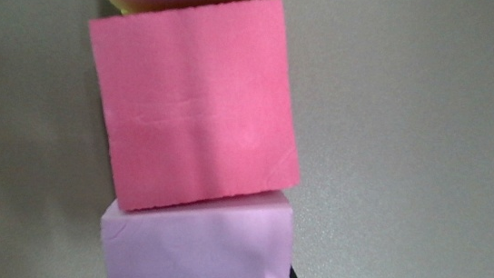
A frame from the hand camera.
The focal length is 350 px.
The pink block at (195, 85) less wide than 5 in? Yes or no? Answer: yes
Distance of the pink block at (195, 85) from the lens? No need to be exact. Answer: around 4 in
